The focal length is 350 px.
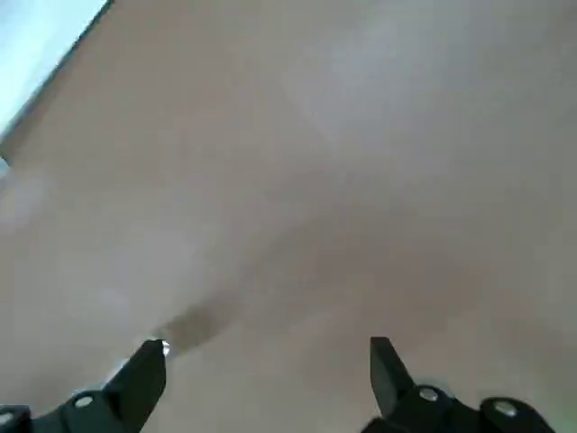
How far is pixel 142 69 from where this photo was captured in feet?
1.616

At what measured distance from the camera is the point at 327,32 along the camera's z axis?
45.3cm

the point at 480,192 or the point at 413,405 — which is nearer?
the point at 413,405

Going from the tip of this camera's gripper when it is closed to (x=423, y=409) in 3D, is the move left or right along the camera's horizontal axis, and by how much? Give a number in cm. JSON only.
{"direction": "right", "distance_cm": 4.4}

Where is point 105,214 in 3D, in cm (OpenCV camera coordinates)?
(-29.4, -0.6, 55.6)

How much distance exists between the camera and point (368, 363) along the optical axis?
56.3 centimetres

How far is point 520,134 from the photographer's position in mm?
453

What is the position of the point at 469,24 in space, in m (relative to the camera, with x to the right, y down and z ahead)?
(0.223, -0.240, 0.430)

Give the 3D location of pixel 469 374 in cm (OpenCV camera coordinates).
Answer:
(28.3, 24.7, 54.5)

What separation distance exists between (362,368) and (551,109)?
0.457 meters

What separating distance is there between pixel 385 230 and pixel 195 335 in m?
0.360

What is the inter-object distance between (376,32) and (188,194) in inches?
13.52

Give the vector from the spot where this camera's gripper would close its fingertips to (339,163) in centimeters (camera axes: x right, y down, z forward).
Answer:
(7.8, -13.1, 33.5)

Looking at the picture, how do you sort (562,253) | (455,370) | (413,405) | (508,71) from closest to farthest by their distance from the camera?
(413,405) → (508,71) → (562,253) → (455,370)

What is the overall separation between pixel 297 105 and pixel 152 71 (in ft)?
0.693

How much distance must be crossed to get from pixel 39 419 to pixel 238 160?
0.436m

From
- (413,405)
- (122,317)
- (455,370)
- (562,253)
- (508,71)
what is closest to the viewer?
(413,405)

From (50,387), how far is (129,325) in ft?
0.760

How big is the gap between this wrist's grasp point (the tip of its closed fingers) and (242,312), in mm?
431

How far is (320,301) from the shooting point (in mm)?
547

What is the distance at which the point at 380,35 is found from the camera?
17.54 inches

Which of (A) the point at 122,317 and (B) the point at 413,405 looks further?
(A) the point at 122,317

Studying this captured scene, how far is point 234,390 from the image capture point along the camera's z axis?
610 mm

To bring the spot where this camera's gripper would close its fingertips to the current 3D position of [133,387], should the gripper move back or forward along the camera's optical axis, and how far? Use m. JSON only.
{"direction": "back", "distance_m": 0.043}

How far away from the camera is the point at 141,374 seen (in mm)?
121

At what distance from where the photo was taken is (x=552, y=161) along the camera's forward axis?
1.497ft

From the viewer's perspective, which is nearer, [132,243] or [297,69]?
[297,69]
